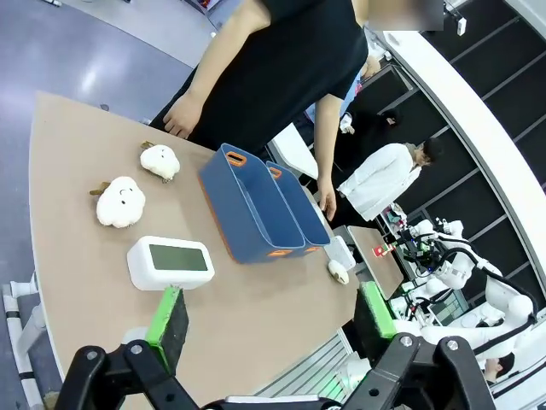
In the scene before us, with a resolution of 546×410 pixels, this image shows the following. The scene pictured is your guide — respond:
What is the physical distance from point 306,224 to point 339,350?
53.0 cm

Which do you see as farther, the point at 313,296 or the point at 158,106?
the point at 158,106

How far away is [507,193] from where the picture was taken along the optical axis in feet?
11.111

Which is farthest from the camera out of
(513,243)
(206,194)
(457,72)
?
(457,72)

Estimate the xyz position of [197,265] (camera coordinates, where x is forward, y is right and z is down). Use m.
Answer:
(0.477, -0.120, 0.088)

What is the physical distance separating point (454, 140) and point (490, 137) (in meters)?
0.584

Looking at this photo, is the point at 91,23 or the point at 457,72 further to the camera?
the point at 457,72

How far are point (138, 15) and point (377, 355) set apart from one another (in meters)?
3.997

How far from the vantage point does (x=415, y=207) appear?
4362 mm

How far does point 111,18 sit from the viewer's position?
7.896 feet

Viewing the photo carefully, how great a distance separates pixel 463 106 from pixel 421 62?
101.3 cm

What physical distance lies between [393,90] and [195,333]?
512.7 centimetres

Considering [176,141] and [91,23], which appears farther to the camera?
[91,23]

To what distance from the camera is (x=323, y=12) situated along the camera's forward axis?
68.3 centimetres

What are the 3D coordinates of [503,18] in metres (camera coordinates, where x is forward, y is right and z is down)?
(3.227, 3.707, -3.065)

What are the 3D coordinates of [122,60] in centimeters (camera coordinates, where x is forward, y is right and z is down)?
(231.3, -134.2, -133.2)

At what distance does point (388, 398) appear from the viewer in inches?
2.73

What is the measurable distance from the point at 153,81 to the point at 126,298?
106.19 inches

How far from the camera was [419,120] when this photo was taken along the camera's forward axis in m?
4.333

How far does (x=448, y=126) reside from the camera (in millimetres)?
4046

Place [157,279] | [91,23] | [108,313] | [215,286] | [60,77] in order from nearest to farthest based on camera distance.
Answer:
[108,313]
[157,279]
[215,286]
[60,77]
[91,23]

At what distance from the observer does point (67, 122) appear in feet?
1.480

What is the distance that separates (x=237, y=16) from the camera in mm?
630
